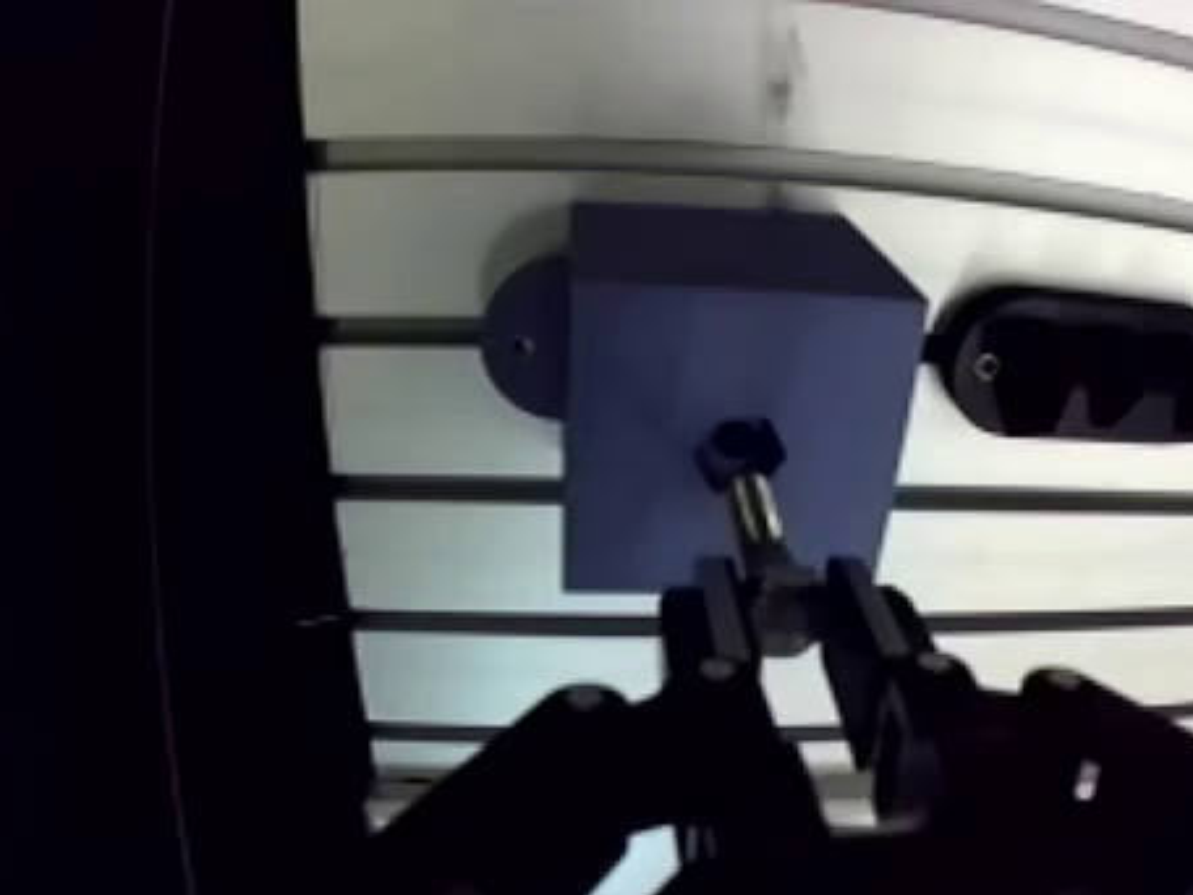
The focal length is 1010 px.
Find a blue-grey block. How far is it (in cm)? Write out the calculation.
Pixel: (746, 315)
Opposite edges: (569, 396), (906, 406)
Size in the image = sqrt((906 - 569)**2 + (406 - 396)**2) = 337 px
Real size ~ 7.2 cm
Depth = focal length * real size / size in the image = 1010 * 7.2 / 337 = 21.6 cm
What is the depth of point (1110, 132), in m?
0.245
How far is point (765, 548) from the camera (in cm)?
18.6
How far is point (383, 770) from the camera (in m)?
0.357
